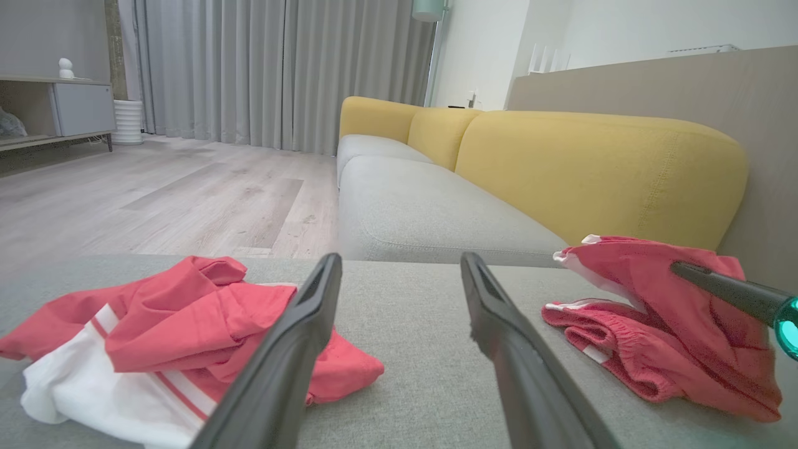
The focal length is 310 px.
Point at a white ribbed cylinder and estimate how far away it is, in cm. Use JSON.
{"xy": [128, 136], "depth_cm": 243.0}
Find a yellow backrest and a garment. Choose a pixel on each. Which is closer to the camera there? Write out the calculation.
Yellow backrest: at (608, 175), depth ≈ 74.1 cm
Garment: at (680, 345), depth ≈ 25.6 cm
Comparison: 25.6 < 74.1
Closer: garment
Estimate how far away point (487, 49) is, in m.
2.062
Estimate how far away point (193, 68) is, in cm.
293.8
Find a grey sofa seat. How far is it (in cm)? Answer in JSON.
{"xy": [416, 216], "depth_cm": 72.4}
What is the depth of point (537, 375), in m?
0.066
